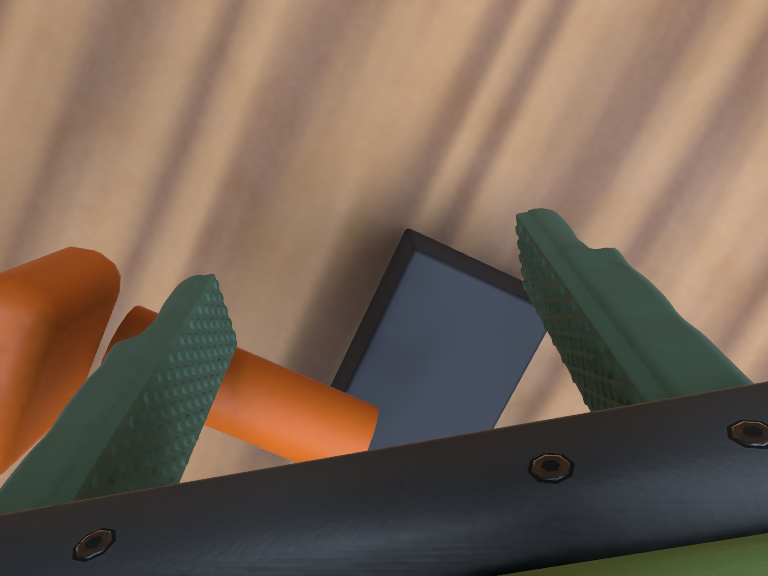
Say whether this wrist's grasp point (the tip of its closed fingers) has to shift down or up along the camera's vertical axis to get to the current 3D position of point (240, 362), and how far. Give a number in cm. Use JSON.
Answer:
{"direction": "down", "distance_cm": 2.5}

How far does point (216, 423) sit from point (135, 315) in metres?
0.04

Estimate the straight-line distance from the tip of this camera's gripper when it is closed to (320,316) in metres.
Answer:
0.11

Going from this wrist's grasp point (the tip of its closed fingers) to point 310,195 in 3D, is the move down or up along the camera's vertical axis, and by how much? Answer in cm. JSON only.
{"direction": "up", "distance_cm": 3.9}

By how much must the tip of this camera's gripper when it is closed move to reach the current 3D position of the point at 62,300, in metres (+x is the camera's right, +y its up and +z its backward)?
(-0.072, -0.005, 0.035)

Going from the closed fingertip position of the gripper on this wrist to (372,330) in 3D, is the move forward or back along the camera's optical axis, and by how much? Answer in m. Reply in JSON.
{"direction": "forward", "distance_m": 0.059}

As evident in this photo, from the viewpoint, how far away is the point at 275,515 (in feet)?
0.23

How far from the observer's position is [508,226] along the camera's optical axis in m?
0.29

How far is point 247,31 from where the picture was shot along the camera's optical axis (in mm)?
266

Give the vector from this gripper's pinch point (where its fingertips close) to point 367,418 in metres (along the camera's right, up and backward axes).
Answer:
(-0.001, -0.043, -0.013)

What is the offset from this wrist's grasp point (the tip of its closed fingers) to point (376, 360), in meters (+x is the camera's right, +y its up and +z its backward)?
(0.001, -0.029, -0.057)

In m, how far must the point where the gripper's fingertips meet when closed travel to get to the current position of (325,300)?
0.11

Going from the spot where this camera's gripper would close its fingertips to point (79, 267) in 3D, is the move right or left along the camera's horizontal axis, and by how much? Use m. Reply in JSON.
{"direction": "left", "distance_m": 0.076}

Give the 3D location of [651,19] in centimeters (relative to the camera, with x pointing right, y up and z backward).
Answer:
(11.2, 11.2, -26.8)

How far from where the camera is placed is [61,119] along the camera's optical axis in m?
0.27

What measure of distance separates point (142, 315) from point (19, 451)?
50 millimetres

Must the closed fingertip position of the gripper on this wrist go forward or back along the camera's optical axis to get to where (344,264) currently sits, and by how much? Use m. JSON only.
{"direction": "forward", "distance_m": 0.104}

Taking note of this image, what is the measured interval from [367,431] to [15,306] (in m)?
0.10

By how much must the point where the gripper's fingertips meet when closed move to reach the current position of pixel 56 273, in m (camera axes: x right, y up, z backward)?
(-0.076, 0.002, 0.029)

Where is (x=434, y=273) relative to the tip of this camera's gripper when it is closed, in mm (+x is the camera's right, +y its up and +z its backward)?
(22, 3, -50)
